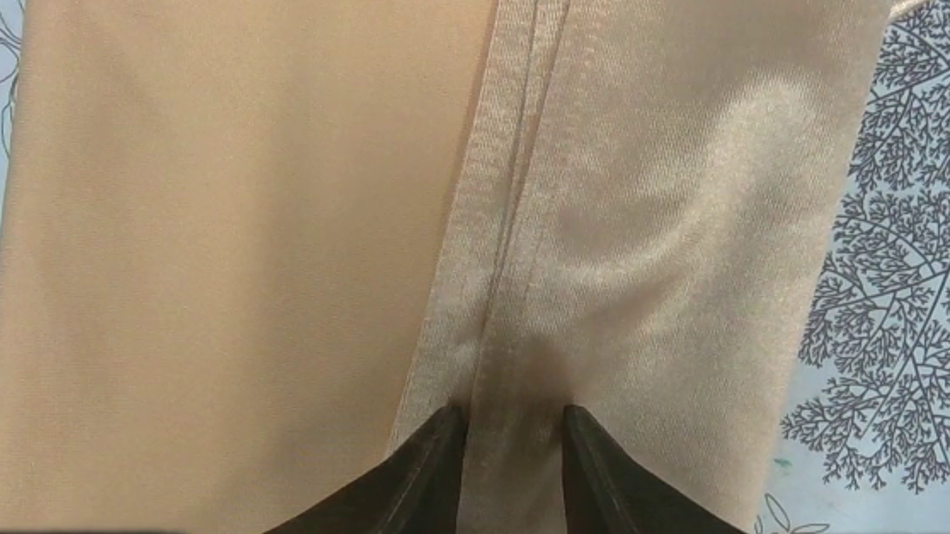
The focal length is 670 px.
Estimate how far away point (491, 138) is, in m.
0.140
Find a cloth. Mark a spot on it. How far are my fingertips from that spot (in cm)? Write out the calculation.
Where the fingertips would meet: pixel (510, 423), depth ≈ 14.9 cm
Cloth: pixel (237, 308), depth ≈ 14.6 cm
Forward = object depth − fingertip depth = 14.6 − 14.9 = -0.3 cm
Right of the fingertips ≈ -6.0 cm
Down from the fingertips ≈ -2.5 cm
Distance = √(forward² + right² + down²) = √((-0.3)² + (-6.0)² + (-2.5)²) = 6.5 cm
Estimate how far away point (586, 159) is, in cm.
13.8
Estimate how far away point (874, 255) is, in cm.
14.9
